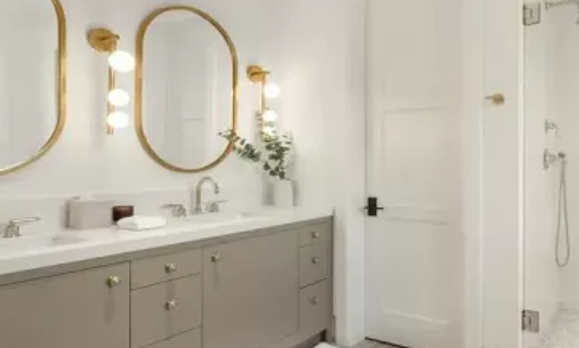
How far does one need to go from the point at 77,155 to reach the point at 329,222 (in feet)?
4.57

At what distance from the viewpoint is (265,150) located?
3.22 meters

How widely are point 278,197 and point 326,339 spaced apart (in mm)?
980

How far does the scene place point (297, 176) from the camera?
317cm

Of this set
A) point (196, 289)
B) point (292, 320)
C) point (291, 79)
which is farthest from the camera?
point (291, 79)

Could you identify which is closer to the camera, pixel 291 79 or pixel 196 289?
pixel 196 289

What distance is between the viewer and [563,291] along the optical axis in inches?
112

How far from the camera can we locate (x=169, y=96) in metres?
2.85

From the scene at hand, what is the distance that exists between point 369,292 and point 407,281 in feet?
0.99

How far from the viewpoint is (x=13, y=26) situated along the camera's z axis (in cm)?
232

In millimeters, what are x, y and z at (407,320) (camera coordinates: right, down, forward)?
(777, 933, 2815)

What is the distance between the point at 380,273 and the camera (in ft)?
9.70

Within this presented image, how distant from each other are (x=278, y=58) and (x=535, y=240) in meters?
2.09

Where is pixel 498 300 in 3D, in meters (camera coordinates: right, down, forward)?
(1.12, 0.68, 2.24)

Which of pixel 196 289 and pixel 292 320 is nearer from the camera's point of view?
pixel 196 289

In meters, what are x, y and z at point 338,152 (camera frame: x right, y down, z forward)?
(0.35, -0.14, 2.93)

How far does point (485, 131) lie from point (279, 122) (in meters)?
1.48

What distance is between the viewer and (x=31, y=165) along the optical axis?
2375mm

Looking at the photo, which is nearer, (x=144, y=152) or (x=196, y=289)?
(x=196, y=289)

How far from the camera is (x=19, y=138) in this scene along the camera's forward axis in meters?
2.34

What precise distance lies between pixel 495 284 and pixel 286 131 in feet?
5.60

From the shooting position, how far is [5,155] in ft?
7.58

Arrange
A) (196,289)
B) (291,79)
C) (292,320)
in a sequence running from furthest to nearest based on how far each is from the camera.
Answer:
(291,79), (292,320), (196,289)
